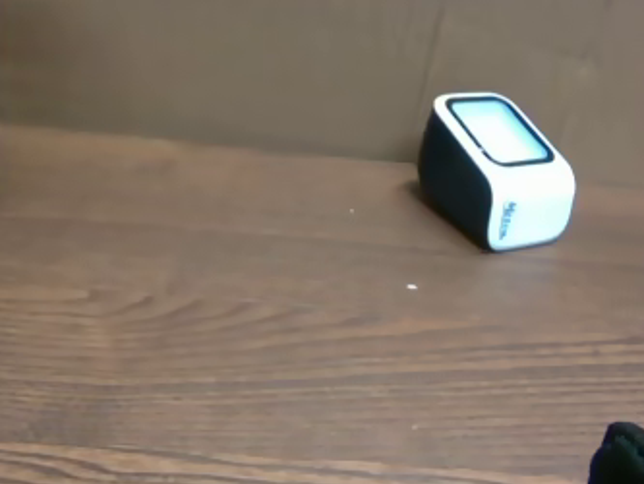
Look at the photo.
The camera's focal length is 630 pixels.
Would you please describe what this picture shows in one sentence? The picture shows a white and black device with rounded edges and a window-like panel, standing near the back of a brown wood-grain surface, with a dark object just visible in the bottom right corner.
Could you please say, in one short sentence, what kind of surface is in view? It is a brown surface with a wood-grain pattern.
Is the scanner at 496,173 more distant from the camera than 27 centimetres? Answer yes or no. yes
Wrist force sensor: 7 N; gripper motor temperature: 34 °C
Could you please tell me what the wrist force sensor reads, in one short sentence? The wrist force sensor reads 7 N.
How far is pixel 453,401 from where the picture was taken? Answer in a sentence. I'd estimate 35.6 centimetres.
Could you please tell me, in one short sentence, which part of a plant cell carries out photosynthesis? Photosynthesis takes place in the chloroplasts.
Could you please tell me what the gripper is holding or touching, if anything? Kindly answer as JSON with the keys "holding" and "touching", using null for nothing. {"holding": null, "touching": null}
